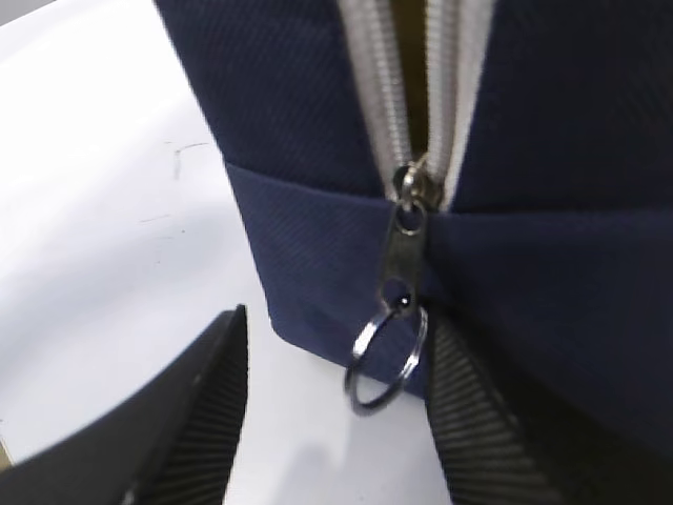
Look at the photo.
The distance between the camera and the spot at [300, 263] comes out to 14.0 cm.
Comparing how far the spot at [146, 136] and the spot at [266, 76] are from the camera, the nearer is the spot at [266, 76].
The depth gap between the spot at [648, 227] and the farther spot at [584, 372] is 3.1 cm.
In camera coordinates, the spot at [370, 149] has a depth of 9.9 cm.
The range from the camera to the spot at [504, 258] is 10.5 cm.
